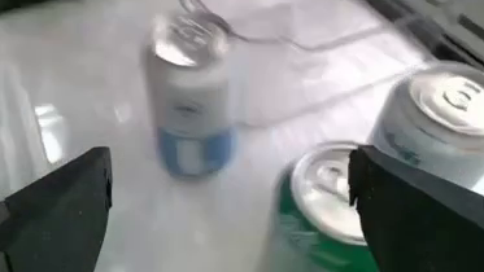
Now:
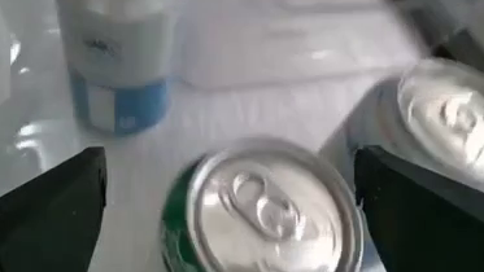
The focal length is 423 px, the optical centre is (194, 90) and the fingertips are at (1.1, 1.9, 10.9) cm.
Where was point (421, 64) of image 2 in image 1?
[423, 68]
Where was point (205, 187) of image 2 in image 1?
[305, 182]
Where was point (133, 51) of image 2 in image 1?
[210, 109]
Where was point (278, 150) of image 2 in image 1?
[344, 148]
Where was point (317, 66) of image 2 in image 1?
[342, 87]
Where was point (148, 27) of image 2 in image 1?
[218, 91]
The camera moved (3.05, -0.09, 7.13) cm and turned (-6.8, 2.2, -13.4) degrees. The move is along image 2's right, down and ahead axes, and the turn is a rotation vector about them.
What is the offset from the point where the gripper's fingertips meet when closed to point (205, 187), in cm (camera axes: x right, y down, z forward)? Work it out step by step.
Match in image 1: (305, 182)
Lens distortion: small
Without the rotation = (305, 182) rotated by (6.8, -2.2, 13.4) degrees = (268, 151)
Shift in x = 268 - 205 = 63 px
Pixels from centre = 268 - 194 = 74 px
Depth = (focal length × move right - pixels from centre × move ahead) / shift = (423 × 3.05 - 74 × 7.13) / 63 = (1290.15 - 527.62) / 63 = 762.53 / 63 = 12.1 cm
Right of the camera = (x - centre x) × depth / focal length = (205 - 194) × 12.1 / 423 = 0.3 cm
Down from the camera = (y - centre y) × depth / focal length = (187 - 90) × 12.1 / 423 = 2.8 cm
From the fingertips = (right, down, depth) - fingertips = (0.3, 2.8, 12.1) - (1.1, 1.9, 10.9) = (-0.8, 0.9, 1.2) cm
Between the fingers? maybe
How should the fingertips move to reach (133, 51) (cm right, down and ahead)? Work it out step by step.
Match in image 1: (210, 109)
Lens distortion: small
Without the rotation = (210, 109) rotated by (6.8, -2.2, 13.4) degrees = (195, 60)
Shift in x = 195 - 133 = 62 px
Pixels from centre = 195 - 194 = 1 px
Depth = (focal length × move right - pixels from centre × move ahead) / shift = (423 × 3.05 - 1 × 7.13) / 62 = (1290.15 - 7.13) / 62 = 1283.02 / 62 = 20.7 cm
Right of the camera = (x - centre x) × depth / focal length = (133 - 194) × 20.7 / 423 = -3.0 cm
Down from the camera = (y - centre y) × depth / focal length = (51 - 90) × 20.7 / 423 = -1.9 cm
From the fingertips = (right, down, depth) - fingertips = (-3.0, -1.9, 20.7) - (1.1, 1.9, 10.9) = (-4.1, -3.8, 9.8) cm
Between the fingers? no
